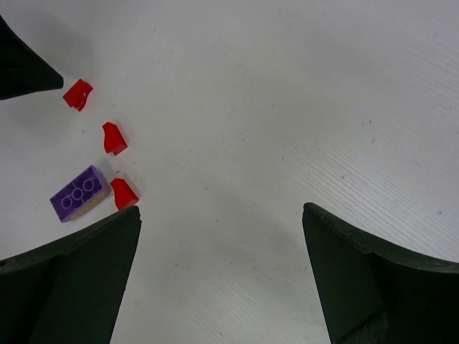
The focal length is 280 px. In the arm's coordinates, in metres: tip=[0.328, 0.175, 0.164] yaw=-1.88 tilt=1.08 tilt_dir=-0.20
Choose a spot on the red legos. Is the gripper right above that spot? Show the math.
Red legos: at (114, 137)
Going straight down, the gripper lands at: (254, 219)
Error right in the picture ≈ -0.150 m
Error up in the picture ≈ 0.092 m
Picture right, in the arm's axes = (cos(yaw), sin(yaw)) = (cos(-1.88), sin(-1.88)) = (-0.304, -0.953)
Picture up, in the arm's axes = (-sin(yaw), cos(yaw)) = (0.953, -0.304)
Move = error right × picture right + error up × picture up = -0.150 × (-0.304, -0.953) + 0.092 × (0.953, -0.304) = (0.133, 0.115) m
Target = tip + move = (0.328, 0.175) + (0.133, 0.115) = (0.461, 0.290) m
Distance to move = √(0.133² + 0.115²) = 0.176 m
Lined up (within 0.02 m)? 0.176 ≥ 0.02, so no
